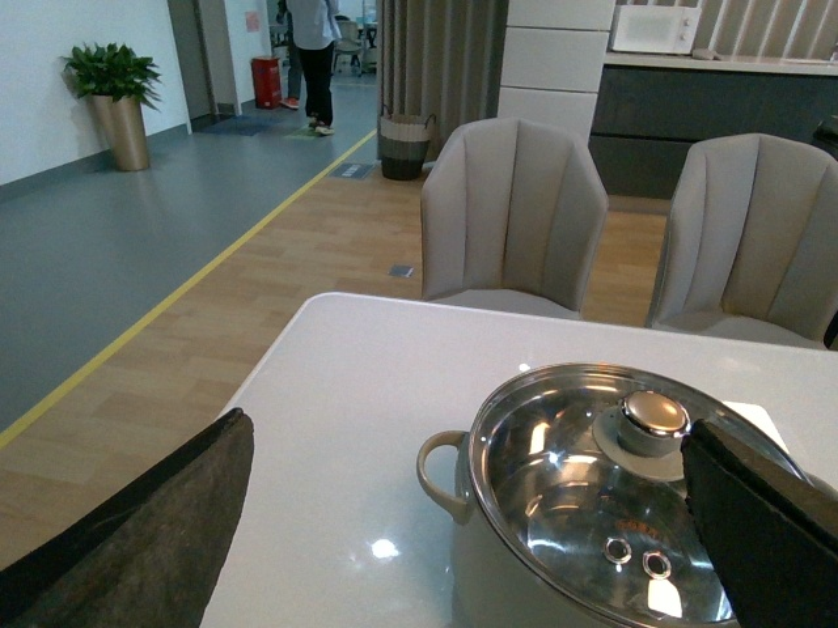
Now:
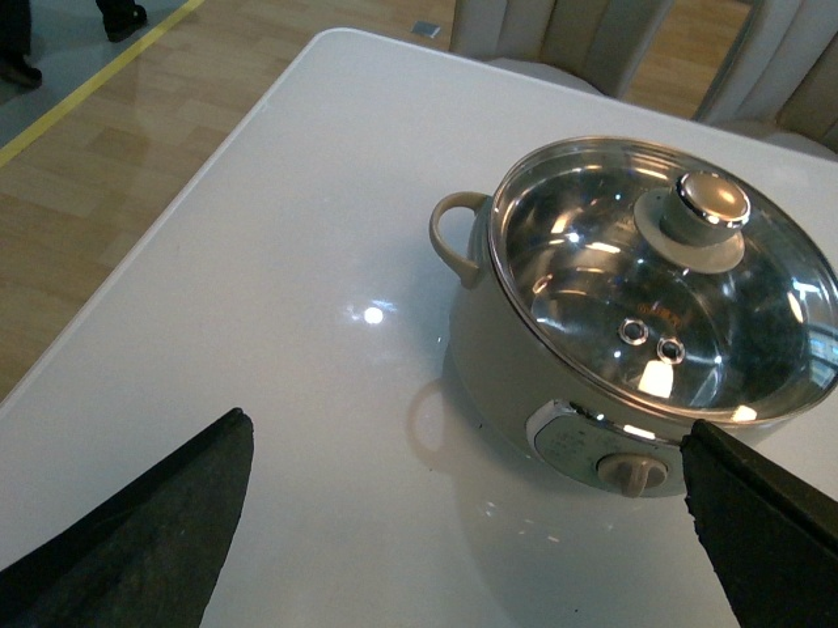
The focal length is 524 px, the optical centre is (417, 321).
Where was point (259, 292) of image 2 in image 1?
[262, 551]
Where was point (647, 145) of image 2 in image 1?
[595, 366]
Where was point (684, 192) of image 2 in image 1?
[628, 412]
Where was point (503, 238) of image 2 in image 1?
[483, 472]
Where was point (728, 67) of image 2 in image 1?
[663, 272]
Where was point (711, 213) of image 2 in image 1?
[657, 428]
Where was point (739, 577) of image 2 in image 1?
on the gripper
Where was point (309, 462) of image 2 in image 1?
out of view
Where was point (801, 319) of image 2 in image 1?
hidden
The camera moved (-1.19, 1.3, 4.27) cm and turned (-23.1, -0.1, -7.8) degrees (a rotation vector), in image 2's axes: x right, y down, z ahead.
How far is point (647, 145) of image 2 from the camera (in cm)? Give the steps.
Same point in image 1: (595, 366)
Lens distortion: small
With the camera's turn undone = (595, 366) rotated by (23.1, 0.1, 7.8) degrees = (610, 175)
Shift in x = 610 - 647 = -37 px
Pixels from centre = 610 - 417 = 193 px
Depth = (focal length · move right - pixels from centre · move ahead) / shift = (524 · (-1.19) - 193 · 4.27) / (-37) = (-623.56 - 824.11) / (-37) = -1447.67 / (-37) = 39.1 cm
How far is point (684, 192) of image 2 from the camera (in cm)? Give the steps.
Same point in image 1: (628, 412)
Lens distortion: small
With the camera's turn undone = (628, 412) rotated by (23.1, 0.1, 7.8) degrees = (630, 227)
Shift in x = 630 - 684 = -54 px
Pixels from centre = 630 - 417 = 213 px
Depth = (focal length · move right - pixels from centre · move ahead) / shift = (524 · (-1.19) - 213 · 4.27) / (-54) = (-623.56 - 909.51) / (-54) = -1533.07 / (-54) = 28.4 cm
